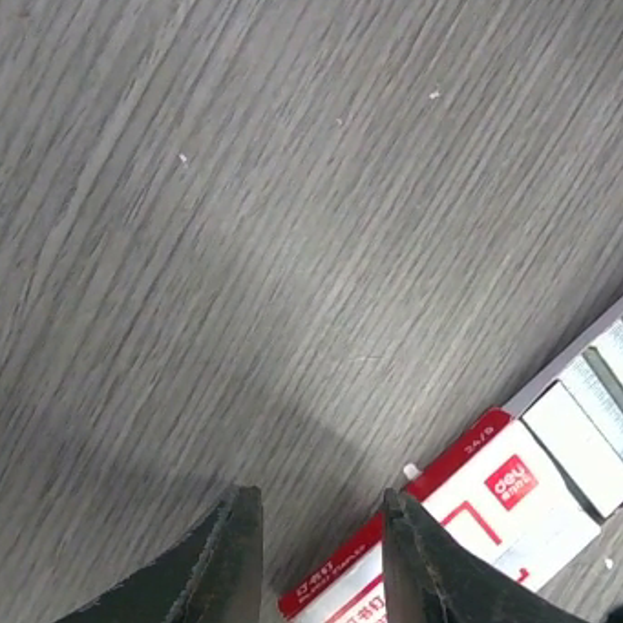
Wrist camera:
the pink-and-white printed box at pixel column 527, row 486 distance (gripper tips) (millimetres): 48
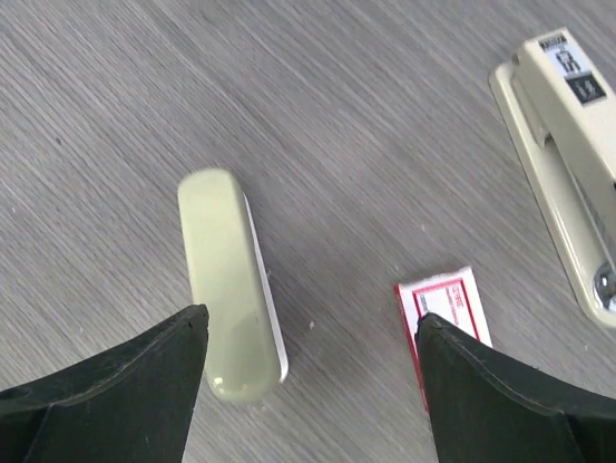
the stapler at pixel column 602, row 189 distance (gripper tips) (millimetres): 147
